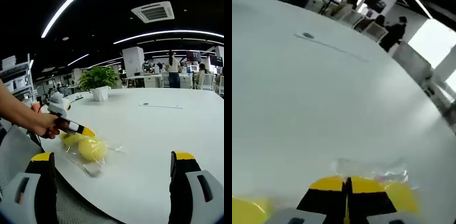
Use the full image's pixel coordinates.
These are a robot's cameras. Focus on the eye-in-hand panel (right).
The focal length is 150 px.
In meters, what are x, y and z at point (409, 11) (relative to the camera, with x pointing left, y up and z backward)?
(-2.586, 3.954, -4.313)

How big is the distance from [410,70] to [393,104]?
1.151m

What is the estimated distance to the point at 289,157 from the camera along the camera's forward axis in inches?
5.53

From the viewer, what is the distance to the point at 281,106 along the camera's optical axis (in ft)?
0.585

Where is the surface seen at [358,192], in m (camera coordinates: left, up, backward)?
(-0.009, -0.052, -0.082)

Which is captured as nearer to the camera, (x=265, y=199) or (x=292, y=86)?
(x=265, y=199)

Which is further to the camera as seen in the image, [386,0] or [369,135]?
[386,0]

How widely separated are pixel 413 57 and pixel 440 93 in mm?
852

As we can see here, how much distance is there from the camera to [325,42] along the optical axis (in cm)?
43.2

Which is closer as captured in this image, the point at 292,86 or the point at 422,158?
the point at 292,86

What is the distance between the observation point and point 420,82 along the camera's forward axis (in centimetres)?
133.9

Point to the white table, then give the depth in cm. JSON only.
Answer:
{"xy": [292, 86], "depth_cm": 21.5}

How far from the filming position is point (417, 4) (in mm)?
3647

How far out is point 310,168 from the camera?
14.6 cm

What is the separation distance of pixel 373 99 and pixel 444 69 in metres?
4.689

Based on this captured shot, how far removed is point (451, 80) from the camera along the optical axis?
135.82 inches

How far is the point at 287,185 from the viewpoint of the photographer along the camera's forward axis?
0.119 m

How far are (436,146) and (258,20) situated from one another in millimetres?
640
